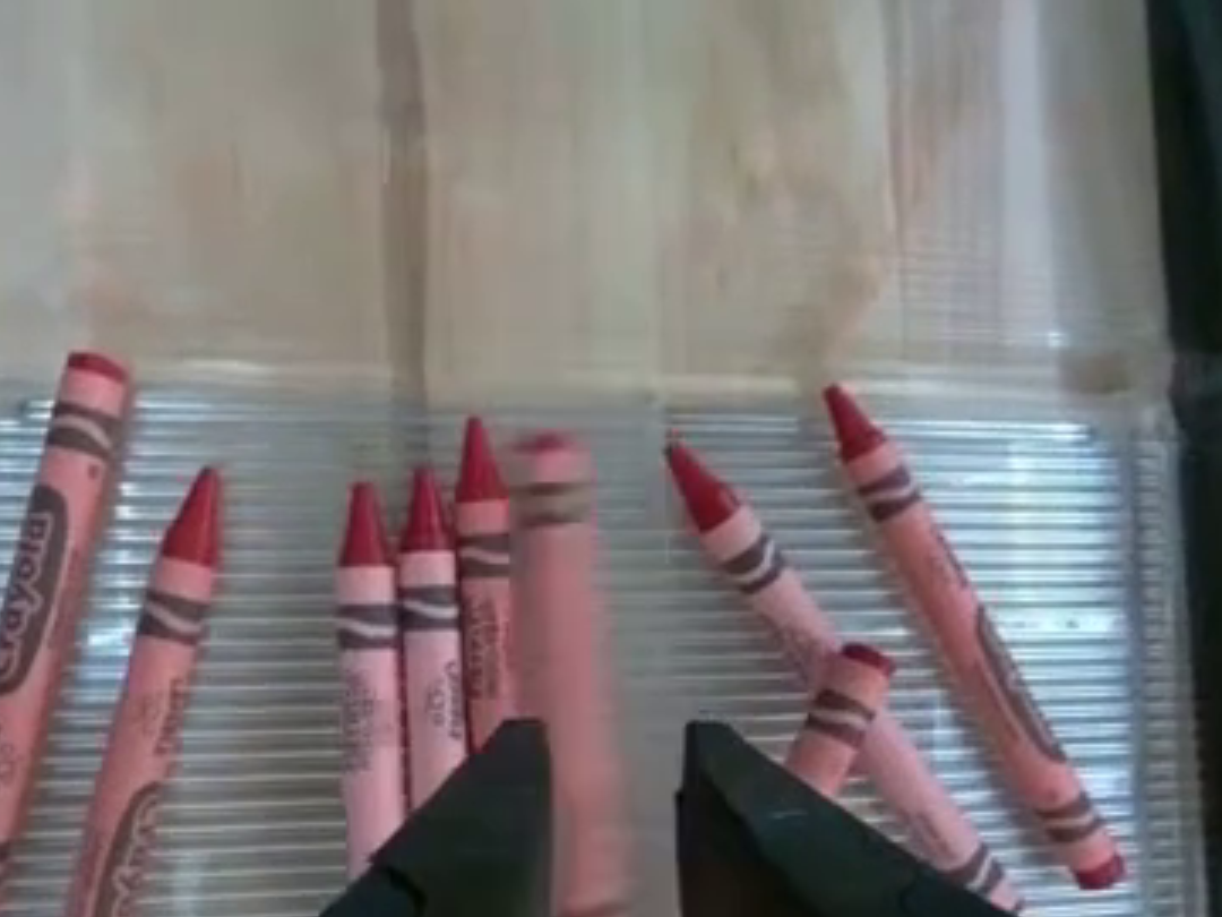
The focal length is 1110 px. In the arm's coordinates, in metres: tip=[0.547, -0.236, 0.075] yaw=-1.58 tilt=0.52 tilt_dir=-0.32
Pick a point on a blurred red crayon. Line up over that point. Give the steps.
Blurred red crayon: pixel (571, 575)
Where the gripper would land: (522, 772)
Gap right in the image: about 0.008 m
Gap up in the image: about 0.030 m
Image right, in the arm's axes = (cos(yaw), sin(yaw)) = (cos(-1.58), sin(-1.58)) = (-0.009, -1.000)
Image up, in the arm's axes = (-sin(yaw), cos(yaw)) = (1.000, -0.009)
Move = gap right * image right + gap up * image up = 0.008 * (-0.009, -1.000) + 0.030 * (1.000, -0.009) = (0.030, -0.008) m
Target = tip + move = (0.547, -0.236) + (0.030, -0.008) = (0.577, -0.244) m
Length of the move = sqrt(0.030^2 + (-0.008)^2) = 0.031 m
Lined up to begin with (within 0.02 m)? 0.031 >= 0.02, so no
